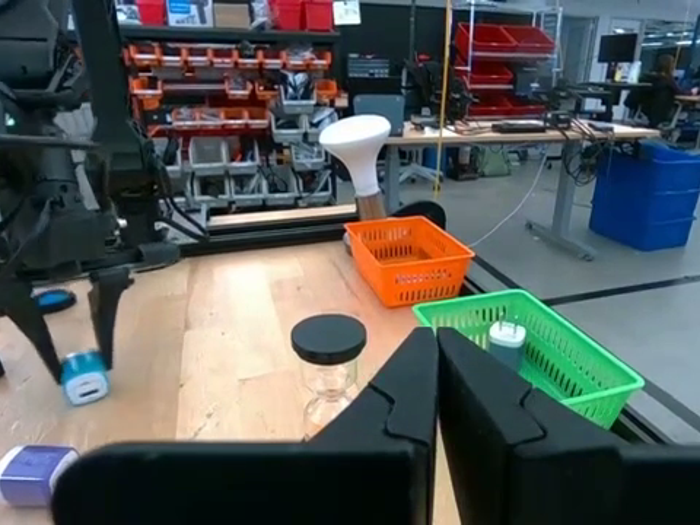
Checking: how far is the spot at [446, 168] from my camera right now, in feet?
I'd estimate 15.9 ft.
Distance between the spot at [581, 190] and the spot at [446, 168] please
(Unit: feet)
They're about 4.4 ft apart.
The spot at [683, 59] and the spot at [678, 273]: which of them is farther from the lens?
Probably the spot at [683, 59].
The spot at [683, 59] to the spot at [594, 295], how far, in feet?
About 11.9 ft.
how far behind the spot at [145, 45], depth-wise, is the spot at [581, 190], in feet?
by 6.5 ft
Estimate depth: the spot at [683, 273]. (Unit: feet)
Maybe 9.0 ft.
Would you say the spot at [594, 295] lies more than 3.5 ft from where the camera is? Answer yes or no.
yes
